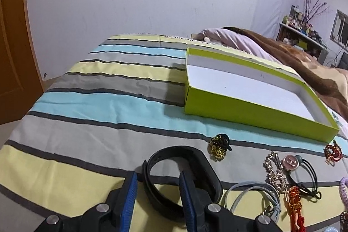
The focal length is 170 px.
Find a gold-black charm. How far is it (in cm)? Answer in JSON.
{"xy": [218, 147], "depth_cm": 15.4}
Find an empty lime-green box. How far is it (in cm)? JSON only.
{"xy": [256, 104], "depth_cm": 16.2}
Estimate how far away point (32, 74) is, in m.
0.70
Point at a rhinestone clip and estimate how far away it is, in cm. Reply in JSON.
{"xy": [274, 172], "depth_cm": 14.2}
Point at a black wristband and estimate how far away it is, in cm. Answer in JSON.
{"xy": [173, 162], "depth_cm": 14.6}
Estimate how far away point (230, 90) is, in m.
0.24
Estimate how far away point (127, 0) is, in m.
0.92
